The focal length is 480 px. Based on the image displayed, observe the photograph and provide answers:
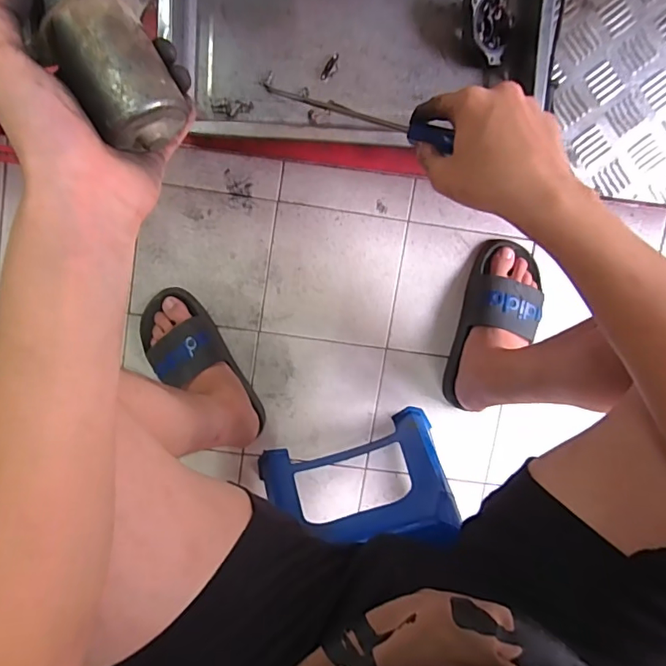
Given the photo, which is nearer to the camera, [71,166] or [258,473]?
[71,166]

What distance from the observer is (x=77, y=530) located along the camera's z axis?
0.800 feet

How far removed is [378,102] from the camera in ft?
1.704

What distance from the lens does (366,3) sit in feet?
1.641

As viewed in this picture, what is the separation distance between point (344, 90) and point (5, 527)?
48.9cm

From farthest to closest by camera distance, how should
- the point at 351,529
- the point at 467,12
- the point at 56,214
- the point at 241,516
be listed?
the point at 351,529 → the point at 467,12 → the point at 241,516 → the point at 56,214

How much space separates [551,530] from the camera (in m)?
0.418

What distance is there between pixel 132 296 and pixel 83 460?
1.690 ft

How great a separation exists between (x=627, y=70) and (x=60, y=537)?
0.682m

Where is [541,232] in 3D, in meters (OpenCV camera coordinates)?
(0.129, -0.063, 0.304)

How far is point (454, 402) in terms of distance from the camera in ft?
2.549

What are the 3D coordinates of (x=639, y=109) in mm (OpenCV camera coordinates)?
(346, -254, 551)

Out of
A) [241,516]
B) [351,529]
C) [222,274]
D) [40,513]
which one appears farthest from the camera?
[222,274]

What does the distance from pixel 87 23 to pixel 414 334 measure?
0.616 meters

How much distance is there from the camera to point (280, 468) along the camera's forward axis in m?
0.750

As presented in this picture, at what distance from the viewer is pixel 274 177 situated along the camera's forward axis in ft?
2.290

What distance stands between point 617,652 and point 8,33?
53.8cm

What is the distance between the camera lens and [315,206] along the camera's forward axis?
2.345ft

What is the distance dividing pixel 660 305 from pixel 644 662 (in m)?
0.267

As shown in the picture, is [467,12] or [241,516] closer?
[241,516]

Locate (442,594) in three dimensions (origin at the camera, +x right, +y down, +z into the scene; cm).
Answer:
(8.2, 19.8, 38.9)

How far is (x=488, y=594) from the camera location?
42.6 centimetres

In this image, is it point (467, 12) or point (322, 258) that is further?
point (322, 258)
